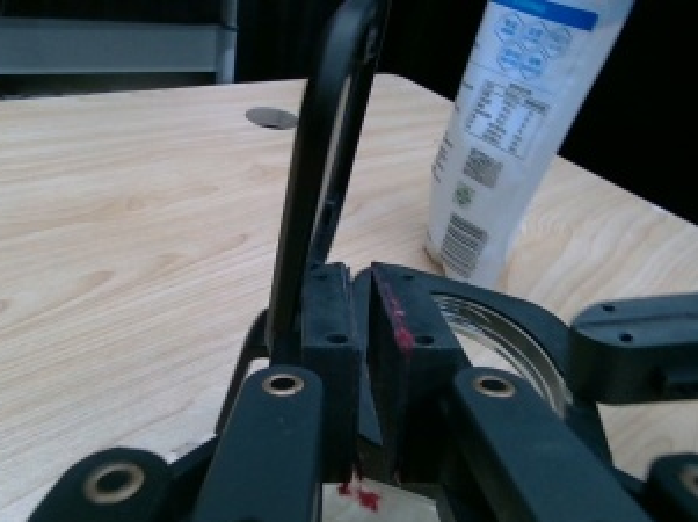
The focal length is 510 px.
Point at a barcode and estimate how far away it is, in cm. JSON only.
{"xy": [462, 244], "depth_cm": 28.6}
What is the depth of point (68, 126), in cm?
38.0
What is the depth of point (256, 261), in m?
0.294
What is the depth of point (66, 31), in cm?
140.1
